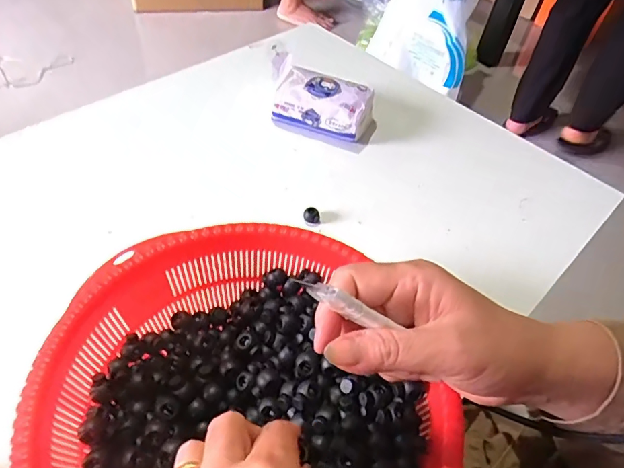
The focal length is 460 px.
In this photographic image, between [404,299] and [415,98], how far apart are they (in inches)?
16.51

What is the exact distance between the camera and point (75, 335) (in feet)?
0.88

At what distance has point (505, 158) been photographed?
21.47 inches

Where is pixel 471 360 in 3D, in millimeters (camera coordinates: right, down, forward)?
(72, 57, 207)

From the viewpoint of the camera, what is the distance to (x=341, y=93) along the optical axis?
0.52 metres

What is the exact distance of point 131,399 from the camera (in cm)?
29.2

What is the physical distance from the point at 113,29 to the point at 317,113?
1.43 m

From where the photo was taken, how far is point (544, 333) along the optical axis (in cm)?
23.3

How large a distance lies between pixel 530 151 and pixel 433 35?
760mm

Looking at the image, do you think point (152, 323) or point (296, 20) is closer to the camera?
point (152, 323)

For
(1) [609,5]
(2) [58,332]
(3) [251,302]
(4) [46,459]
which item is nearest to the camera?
(4) [46,459]

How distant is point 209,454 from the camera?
8.10 inches

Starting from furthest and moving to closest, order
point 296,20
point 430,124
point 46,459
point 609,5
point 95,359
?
point 296,20 > point 609,5 > point 430,124 > point 95,359 > point 46,459

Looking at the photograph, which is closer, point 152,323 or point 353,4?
point 152,323

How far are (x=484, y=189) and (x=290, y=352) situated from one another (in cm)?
32.1

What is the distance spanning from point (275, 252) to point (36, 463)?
7.36 inches

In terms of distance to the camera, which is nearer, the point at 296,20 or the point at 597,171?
the point at 597,171

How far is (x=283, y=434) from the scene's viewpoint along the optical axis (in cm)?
22.0

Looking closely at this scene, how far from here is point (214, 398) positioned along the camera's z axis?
0.993 ft

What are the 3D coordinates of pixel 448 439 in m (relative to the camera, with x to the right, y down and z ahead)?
(0.074, 0.111, 0.248)

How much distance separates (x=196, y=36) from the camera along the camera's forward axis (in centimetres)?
165.7

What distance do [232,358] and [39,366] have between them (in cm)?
11.5

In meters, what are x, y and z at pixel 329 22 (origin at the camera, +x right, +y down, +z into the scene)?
(0.061, -0.757, 1.643)
